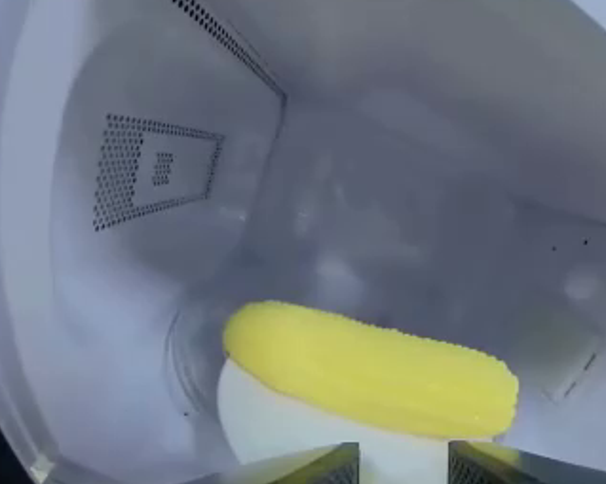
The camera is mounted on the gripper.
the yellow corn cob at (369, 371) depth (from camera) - 11 centimetres
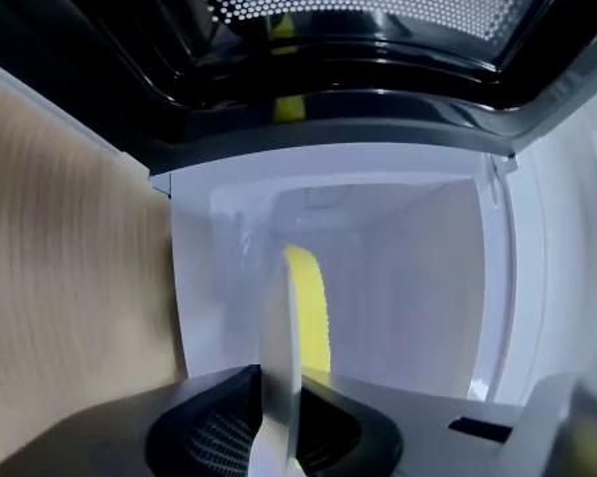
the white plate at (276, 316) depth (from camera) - 9 centimetres
